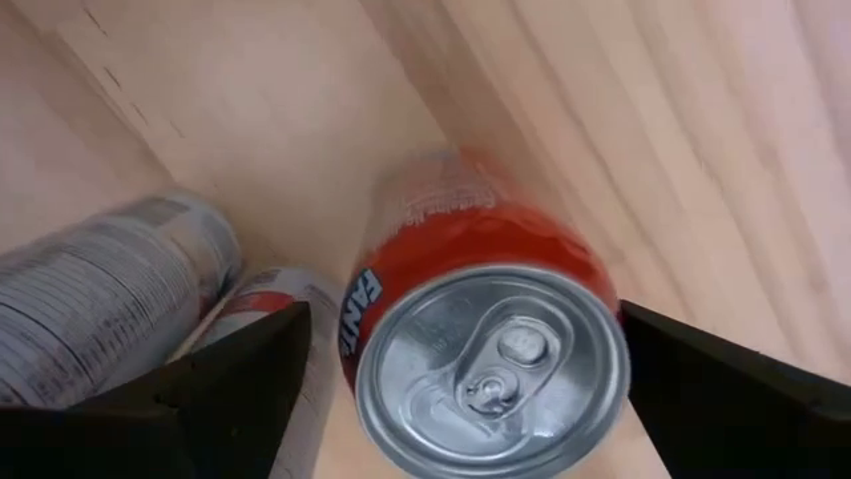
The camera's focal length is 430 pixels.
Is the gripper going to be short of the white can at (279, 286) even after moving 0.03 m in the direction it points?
Yes.
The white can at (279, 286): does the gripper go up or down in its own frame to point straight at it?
down
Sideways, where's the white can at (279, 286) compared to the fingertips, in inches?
left by 3
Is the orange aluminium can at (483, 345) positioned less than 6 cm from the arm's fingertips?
Yes.
